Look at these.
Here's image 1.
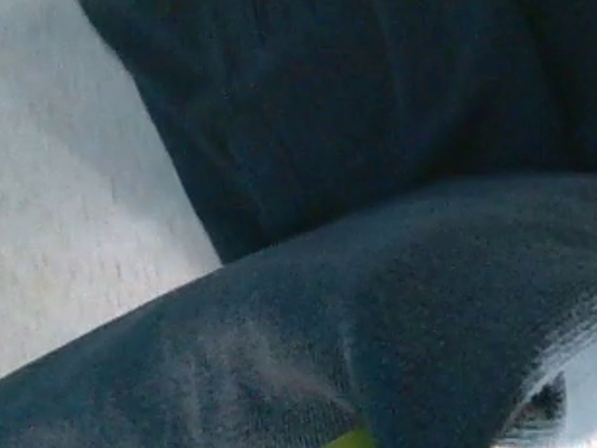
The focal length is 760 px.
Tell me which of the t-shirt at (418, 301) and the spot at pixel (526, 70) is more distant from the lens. the spot at pixel (526, 70)
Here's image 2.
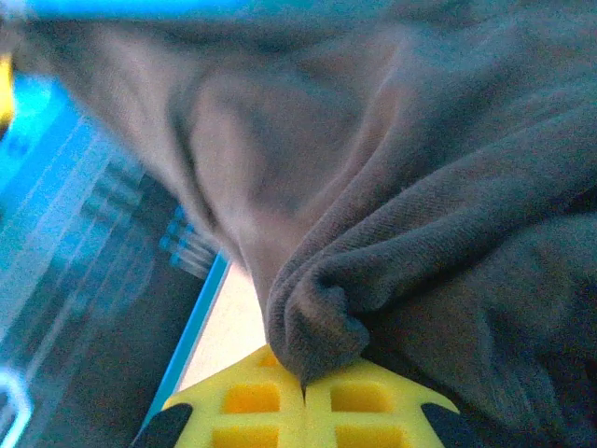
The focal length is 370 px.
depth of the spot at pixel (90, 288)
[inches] 25.9 inches
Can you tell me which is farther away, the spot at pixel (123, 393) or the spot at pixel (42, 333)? the spot at pixel (123, 393)
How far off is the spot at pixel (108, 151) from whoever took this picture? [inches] 26.5 inches
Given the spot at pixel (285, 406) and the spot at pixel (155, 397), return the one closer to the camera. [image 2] the spot at pixel (285, 406)
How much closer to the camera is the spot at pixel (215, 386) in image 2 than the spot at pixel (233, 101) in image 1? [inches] 9.3 inches
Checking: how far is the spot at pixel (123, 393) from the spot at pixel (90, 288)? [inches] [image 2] 8.8 inches
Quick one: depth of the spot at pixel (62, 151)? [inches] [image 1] 15.5 inches
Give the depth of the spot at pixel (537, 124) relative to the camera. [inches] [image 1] 8.8 inches
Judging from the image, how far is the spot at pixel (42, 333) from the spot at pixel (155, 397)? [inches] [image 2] 10.3 inches
